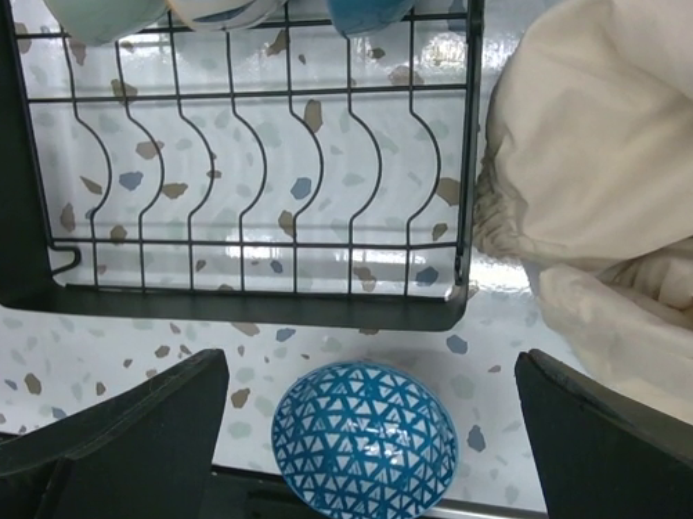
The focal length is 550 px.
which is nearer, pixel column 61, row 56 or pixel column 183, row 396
I'd say pixel column 183, row 396.
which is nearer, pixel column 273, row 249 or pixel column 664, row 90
I'd say pixel column 664, row 90.
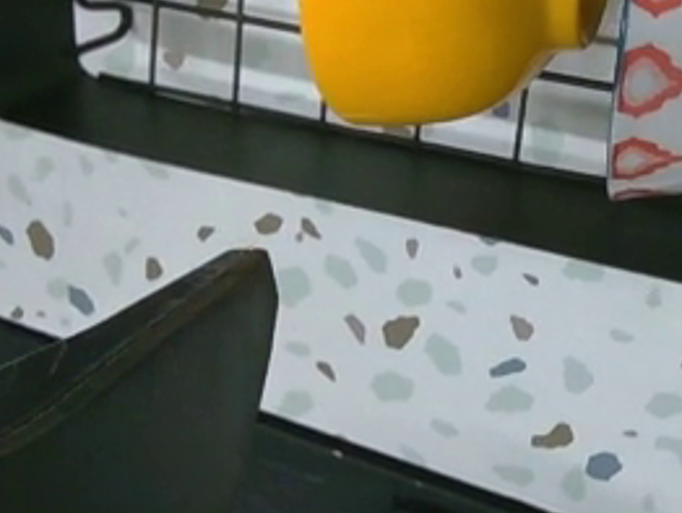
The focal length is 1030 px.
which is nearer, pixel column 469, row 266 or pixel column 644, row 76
I'd say pixel column 644, row 76.
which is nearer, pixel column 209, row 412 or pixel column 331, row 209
I'd say pixel column 209, row 412.
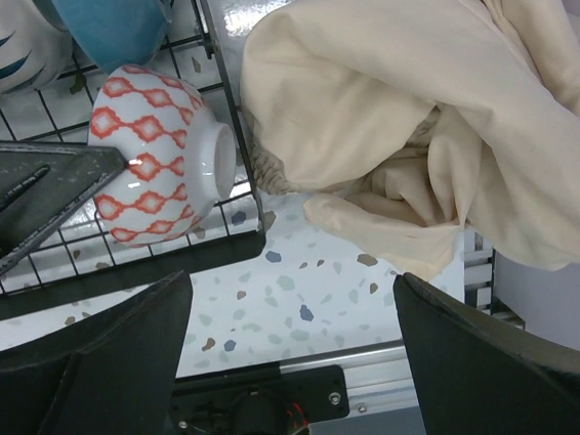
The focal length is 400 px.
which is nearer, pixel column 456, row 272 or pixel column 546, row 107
I'd say pixel column 546, row 107.
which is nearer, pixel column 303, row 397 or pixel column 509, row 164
I'd say pixel column 509, row 164.
